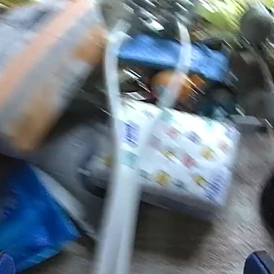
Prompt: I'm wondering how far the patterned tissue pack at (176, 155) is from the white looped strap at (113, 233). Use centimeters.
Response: Straight line: 5.1 centimeters.

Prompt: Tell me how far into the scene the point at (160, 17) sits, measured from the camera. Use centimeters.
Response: Somewhere near 22.7 centimeters.

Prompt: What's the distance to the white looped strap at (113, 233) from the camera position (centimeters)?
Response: It's roughly 13.5 centimeters from the lens.

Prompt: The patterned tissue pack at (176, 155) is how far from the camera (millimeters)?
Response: The camera is 153 millimeters from the patterned tissue pack at (176, 155).

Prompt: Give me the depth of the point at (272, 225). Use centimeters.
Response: Approximately 15.3 centimeters.

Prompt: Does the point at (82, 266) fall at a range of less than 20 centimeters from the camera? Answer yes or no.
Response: yes

